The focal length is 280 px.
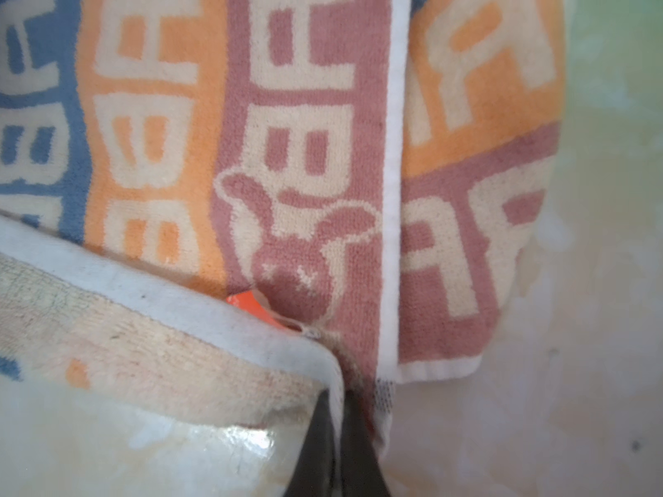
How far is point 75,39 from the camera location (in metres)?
0.111

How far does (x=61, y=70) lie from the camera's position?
111 millimetres

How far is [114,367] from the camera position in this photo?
10.0cm

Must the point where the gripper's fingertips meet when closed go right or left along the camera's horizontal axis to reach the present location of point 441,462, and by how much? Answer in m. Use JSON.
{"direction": "right", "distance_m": 0.039}

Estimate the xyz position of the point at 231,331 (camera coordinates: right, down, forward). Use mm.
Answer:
(-34, 26, 95)

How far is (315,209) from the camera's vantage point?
9.9 cm

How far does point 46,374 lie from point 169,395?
0.049 m

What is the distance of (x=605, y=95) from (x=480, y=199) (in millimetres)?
73

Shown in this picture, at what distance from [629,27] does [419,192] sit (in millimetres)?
117

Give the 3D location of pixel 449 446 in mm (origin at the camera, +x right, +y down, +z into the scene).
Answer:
(43, 67, 100)

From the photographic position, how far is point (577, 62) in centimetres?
11.5

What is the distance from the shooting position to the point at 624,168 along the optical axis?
10.9cm

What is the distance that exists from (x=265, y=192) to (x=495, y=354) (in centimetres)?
10.2

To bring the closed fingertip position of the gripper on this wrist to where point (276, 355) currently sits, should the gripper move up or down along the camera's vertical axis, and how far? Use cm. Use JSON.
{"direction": "up", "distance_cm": 1.7}

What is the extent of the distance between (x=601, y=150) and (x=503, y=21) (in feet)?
0.203

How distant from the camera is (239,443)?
104 millimetres

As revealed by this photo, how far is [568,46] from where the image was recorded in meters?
0.116

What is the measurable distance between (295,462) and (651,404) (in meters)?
0.129

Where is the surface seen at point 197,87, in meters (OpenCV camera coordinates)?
(-0.050, -0.057, 0.106)

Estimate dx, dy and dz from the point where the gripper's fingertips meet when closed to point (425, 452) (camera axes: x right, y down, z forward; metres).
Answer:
(0.034, 0.019, 0.006)

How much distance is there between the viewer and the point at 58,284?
0.336ft

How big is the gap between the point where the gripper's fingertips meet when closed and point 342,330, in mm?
25
